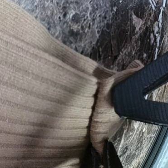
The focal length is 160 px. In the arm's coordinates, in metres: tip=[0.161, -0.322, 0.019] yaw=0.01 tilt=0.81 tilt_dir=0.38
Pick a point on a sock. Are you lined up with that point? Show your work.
Sock: at (19, 93)
Spot straight below the gripper: (94, 144)
Error right in the picture ≈ -0.043 m
Error up in the picture ≈ 0.047 m
Picture right, in the arm's axes = (cos(yaw), sin(yaw)) = (cos(0.01), sin(0.01)) = (1.000, 0.010)
Picture up, in the arm's axes = (-sin(yaw), cos(yaw)) = (-0.010, 1.000)
Move = error right × picture right + error up × picture up = -0.043 × (1.000, 0.010) + 0.047 × (-0.010, 1.000) = (-0.043, 0.047) m
Target = tip + move = (0.161, -0.322) + (-0.043, 0.047) = (0.118, -0.275) m
Distance to move = √((-0.043)² + 0.047²) = 0.064 m
Lined up (within 0.02 m)? 0.064 ≥ 0.02, so no
